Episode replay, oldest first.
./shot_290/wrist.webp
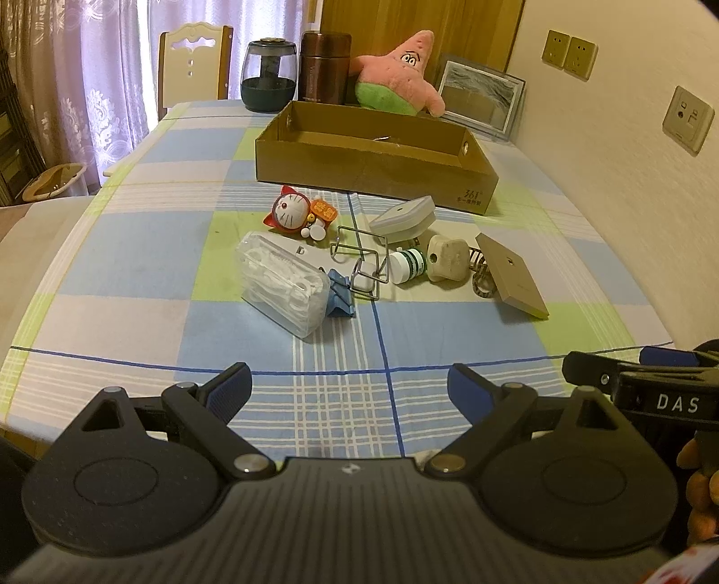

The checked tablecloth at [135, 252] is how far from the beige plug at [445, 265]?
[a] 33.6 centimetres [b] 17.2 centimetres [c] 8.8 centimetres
a

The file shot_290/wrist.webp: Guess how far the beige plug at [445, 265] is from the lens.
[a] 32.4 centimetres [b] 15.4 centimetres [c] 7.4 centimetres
a

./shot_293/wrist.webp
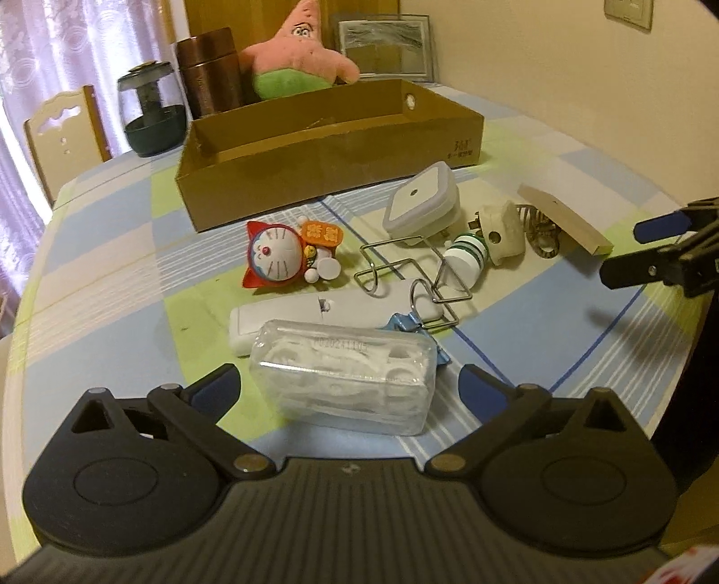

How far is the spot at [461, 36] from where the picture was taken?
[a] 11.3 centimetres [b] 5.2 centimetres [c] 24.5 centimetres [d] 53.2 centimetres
d

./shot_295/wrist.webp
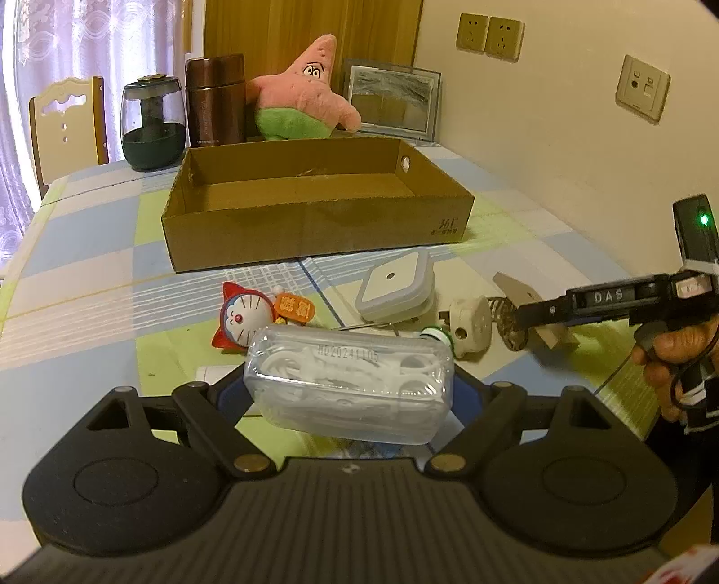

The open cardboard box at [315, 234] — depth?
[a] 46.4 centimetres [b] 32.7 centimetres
b

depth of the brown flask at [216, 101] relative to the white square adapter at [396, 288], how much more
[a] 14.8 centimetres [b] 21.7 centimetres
b

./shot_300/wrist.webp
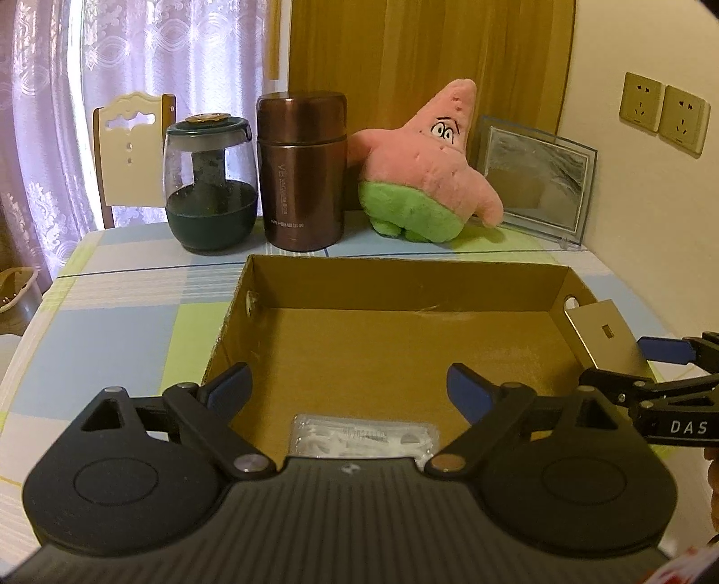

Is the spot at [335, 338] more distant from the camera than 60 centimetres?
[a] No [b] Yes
a

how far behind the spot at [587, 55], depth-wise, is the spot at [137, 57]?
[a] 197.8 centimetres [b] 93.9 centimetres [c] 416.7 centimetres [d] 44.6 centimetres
d

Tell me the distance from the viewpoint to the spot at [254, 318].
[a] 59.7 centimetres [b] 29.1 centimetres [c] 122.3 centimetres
b

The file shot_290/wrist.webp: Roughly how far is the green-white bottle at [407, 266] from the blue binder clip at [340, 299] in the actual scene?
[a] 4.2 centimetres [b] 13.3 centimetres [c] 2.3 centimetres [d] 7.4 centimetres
d

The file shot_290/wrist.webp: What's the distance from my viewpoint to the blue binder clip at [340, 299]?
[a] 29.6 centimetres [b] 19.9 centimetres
a

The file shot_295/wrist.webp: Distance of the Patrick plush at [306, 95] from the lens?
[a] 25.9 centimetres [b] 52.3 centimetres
b

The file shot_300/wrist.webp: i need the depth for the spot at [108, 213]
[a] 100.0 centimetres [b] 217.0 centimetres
a

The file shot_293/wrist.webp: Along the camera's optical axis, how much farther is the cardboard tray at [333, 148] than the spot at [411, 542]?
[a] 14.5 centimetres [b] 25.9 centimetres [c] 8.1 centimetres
b

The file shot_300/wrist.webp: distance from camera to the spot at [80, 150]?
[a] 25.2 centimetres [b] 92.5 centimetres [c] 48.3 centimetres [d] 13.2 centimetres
b

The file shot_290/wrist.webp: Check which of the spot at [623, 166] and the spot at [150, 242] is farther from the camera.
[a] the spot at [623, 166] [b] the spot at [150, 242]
a

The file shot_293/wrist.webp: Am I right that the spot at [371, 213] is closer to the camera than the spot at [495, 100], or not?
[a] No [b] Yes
b

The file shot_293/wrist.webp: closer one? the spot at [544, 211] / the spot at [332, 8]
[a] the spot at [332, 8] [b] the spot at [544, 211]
b

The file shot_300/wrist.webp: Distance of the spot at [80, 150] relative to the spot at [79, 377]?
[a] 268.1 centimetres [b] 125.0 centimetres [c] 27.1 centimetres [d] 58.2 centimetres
b

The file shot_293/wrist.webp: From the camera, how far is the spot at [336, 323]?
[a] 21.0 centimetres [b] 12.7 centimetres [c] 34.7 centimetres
a

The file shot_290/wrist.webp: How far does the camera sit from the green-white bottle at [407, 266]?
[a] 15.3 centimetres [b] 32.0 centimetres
b

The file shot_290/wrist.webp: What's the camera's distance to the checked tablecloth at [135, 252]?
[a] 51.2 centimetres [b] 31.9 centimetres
b

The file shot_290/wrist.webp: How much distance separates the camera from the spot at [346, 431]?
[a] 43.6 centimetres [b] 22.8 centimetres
b

